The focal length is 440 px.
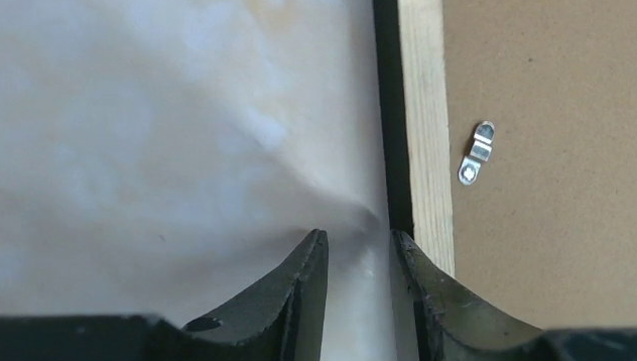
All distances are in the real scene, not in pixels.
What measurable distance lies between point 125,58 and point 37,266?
0.07 metres

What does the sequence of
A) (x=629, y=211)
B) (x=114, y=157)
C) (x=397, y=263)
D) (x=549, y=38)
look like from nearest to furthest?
(x=397, y=263)
(x=114, y=157)
(x=549, y=38)
(x=629, y=211)

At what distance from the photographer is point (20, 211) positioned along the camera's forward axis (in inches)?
5.14

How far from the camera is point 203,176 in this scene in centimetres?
14.2

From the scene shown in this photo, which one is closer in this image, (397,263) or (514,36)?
(397,263)

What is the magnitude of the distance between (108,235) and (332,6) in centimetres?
10.1

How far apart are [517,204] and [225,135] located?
112 millimetres

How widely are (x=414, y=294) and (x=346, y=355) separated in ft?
0.28

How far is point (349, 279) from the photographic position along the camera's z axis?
6.24 inches

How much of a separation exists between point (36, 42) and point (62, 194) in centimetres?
4.2

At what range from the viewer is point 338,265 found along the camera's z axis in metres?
0.16

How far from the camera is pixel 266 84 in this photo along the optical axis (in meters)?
0.14

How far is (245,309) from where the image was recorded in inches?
3.26

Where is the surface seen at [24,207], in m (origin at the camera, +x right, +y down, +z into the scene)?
(-0.083, 0.008, 0.131)

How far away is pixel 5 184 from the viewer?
0.423 ft

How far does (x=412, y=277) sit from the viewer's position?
0.326 ft

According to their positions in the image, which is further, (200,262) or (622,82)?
(622,82)

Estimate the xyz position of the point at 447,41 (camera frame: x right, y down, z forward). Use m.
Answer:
(0.045, -0.048, 0.148)

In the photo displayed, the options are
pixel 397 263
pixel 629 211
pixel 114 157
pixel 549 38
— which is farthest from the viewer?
pixel 629 211

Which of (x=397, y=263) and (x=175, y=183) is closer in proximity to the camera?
(x=397, y=263)

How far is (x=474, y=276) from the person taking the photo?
0.16m

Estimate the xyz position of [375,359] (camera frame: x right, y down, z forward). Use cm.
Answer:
(2.2, 6.9, 16.5)
